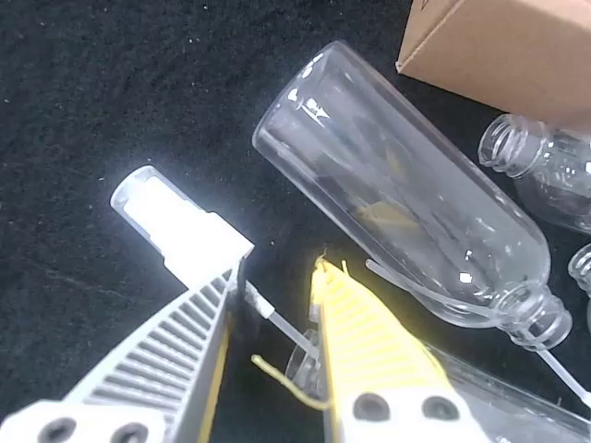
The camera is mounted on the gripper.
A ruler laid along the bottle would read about 111 mm.
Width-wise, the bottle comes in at 48 mm.
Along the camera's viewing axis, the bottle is 123 mm out.
